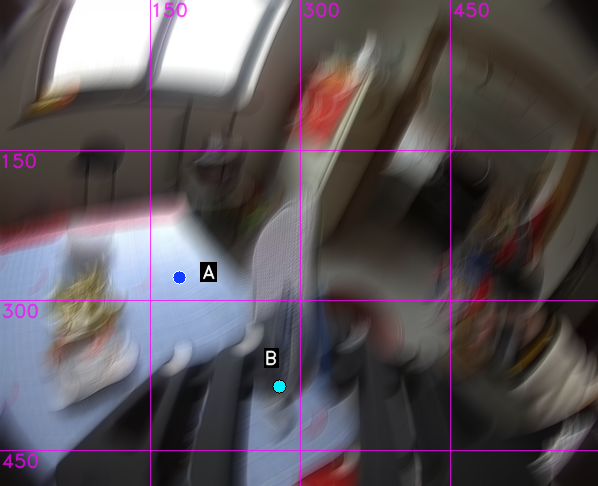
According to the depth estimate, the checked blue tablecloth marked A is 0.4 m from the camera.
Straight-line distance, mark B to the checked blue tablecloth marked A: 0.4 m.
